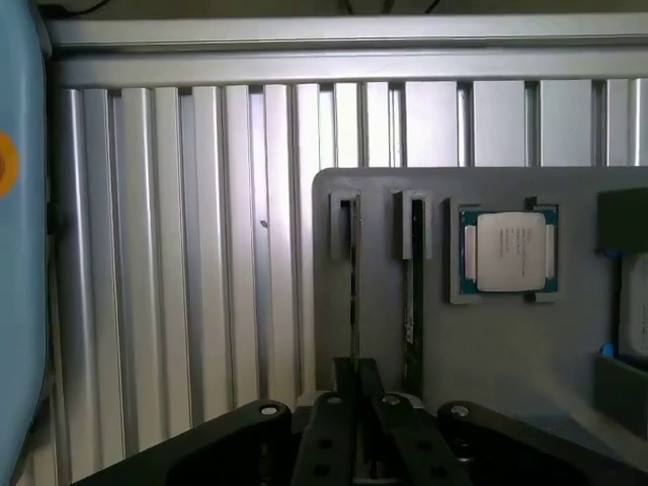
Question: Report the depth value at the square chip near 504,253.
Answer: 0.210 metres

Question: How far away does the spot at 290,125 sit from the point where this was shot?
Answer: 0.229 metres

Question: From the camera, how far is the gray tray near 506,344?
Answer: 0.225 metres

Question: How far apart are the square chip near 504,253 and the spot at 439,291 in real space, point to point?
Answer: 0.039 metres

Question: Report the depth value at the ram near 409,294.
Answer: 0.211 metres

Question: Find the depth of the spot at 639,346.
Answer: 0.207 metres

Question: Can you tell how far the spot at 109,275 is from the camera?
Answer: 0.228 metres

